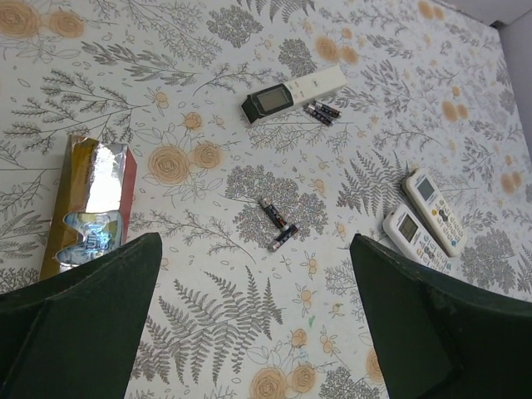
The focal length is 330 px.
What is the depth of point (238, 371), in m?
0.304
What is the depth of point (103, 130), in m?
0.296
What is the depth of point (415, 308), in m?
0.089
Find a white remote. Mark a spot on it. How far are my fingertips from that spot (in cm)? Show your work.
Where the fingertips would meet: pixel (256, 242), depth ≈ 14.9 cm
White remote: pixel (420, 189), depth ≈ 44.4 cm
Ahead = object depth - fingertip depth = 44.4 - 14.9 = 29.5 cm
Right of the fingertips ≈ 22.1 cm
Down from the fingertips ≈ -3.6 cm
Straight-line distance = sqrt(ahead^2 + right^2 + down^2) = sqrt(29.5^2 + 22.1^2 + (-3.6)^2) = 37.0 cm
